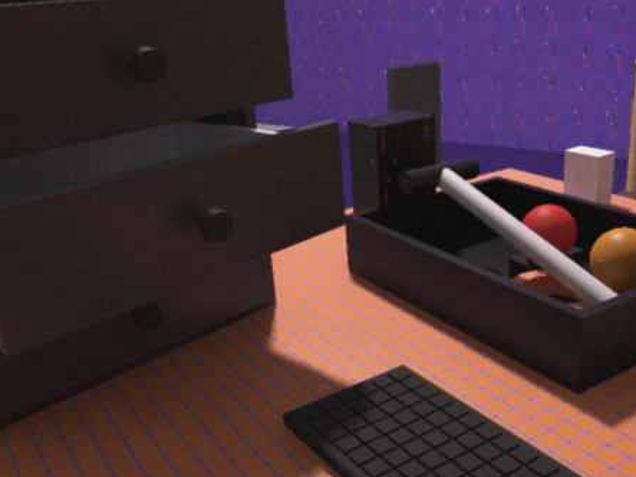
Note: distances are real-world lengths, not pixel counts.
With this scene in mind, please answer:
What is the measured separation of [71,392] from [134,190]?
26.0 cm

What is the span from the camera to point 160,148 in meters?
0.840

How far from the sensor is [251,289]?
0.808 m

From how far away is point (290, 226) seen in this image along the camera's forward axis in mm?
648

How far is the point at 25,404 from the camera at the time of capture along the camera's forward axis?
65.0cm

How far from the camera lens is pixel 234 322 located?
0.816 metres

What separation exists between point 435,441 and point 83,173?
467 mm

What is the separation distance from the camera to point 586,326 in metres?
0.601

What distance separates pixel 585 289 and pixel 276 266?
0.412 m

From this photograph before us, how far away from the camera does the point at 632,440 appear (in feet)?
1.816

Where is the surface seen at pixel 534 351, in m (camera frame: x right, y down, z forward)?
(0.201, 0.105, 0.657)

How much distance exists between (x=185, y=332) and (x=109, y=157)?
0.208m

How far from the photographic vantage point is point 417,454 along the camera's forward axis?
1.756ft

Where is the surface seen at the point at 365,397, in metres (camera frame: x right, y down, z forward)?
(0.041, 0.138, 0.622)
